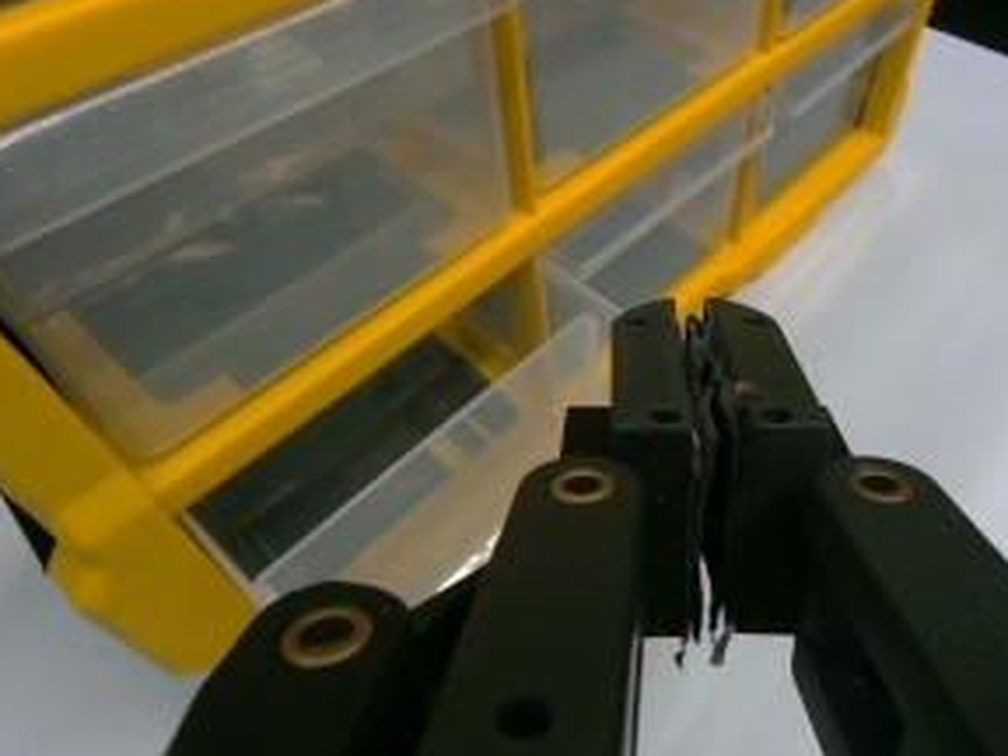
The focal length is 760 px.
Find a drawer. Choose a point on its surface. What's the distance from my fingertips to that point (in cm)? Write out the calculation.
Where the fingertips would meet: pixel (680, 390), depth ≈ 11.4 cm
Drawer: pixel (187, 225), depth ≈ 14.4 cm
Forward = object depth - fingertip depth = 14.4 - 11.4 = 3.0 cm
Right of the fingertips ≈ -9.1 cm
Down from the fingertips ≈ -2.9 cm
Straight-line distance = √(forward² + right² + down²) = √(3.0² + (-9.1)² + (-2.9)²) = 10.0 cm
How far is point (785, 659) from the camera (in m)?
0.257
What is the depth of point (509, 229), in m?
0.218
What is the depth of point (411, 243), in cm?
19.3
